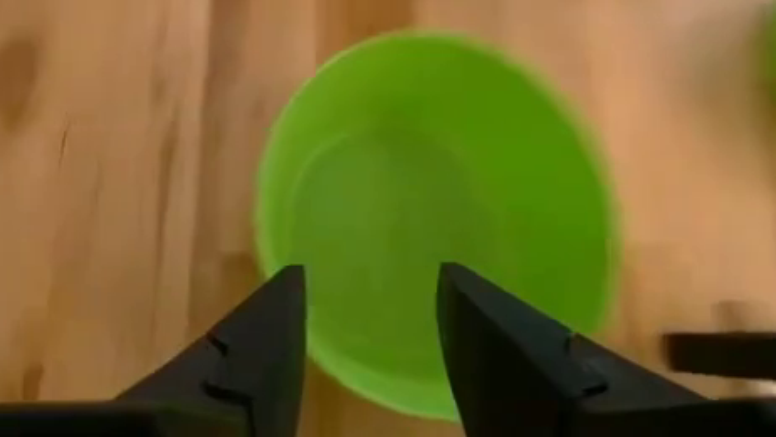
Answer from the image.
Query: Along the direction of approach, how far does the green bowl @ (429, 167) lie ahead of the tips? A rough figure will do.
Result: 11 cm
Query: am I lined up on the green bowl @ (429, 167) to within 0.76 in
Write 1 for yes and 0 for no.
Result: 0
